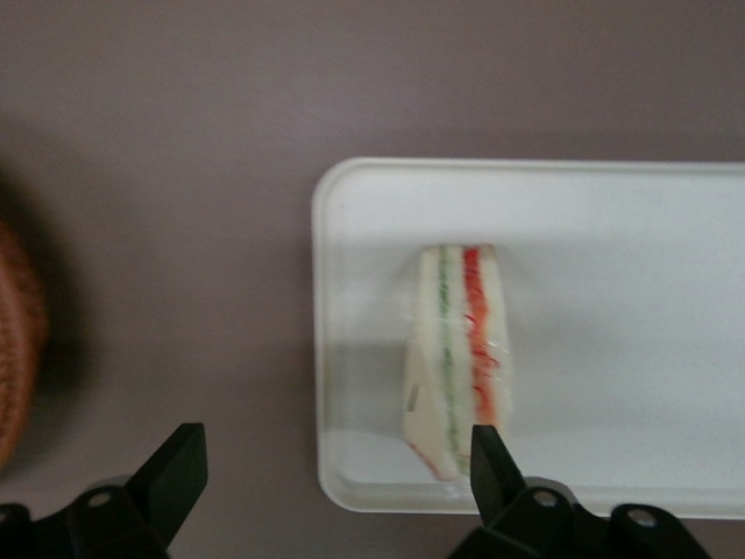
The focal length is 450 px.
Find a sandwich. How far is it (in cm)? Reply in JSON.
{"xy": [456, 368], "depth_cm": 25.6}
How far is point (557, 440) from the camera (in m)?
0.345
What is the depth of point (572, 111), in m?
0.290
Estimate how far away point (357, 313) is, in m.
0.323
